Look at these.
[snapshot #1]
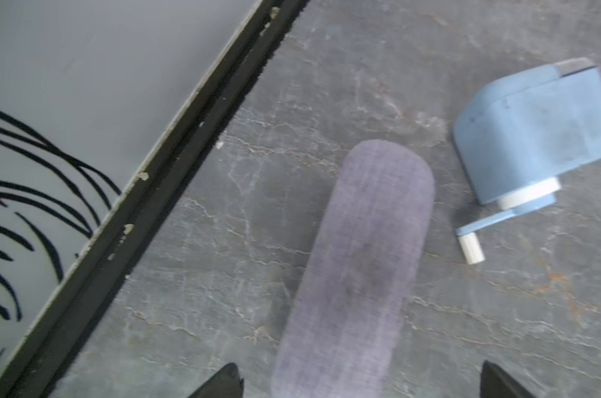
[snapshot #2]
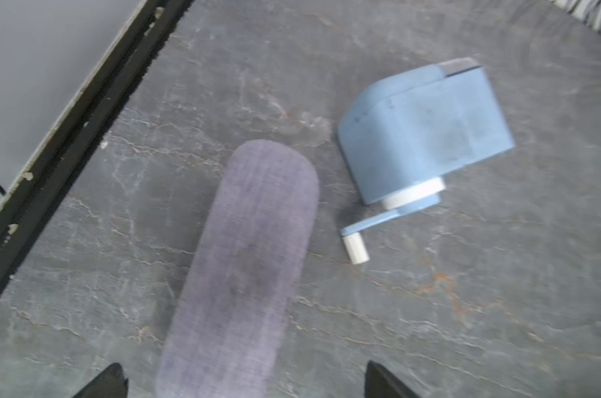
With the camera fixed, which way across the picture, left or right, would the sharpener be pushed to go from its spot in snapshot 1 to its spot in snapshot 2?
Left.

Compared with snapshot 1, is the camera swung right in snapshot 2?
Yes.

